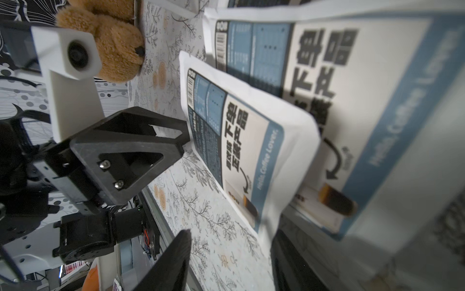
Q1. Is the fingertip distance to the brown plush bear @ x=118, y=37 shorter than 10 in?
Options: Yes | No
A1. No

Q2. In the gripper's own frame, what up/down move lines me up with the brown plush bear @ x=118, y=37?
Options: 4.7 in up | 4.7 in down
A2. 4.7 in up

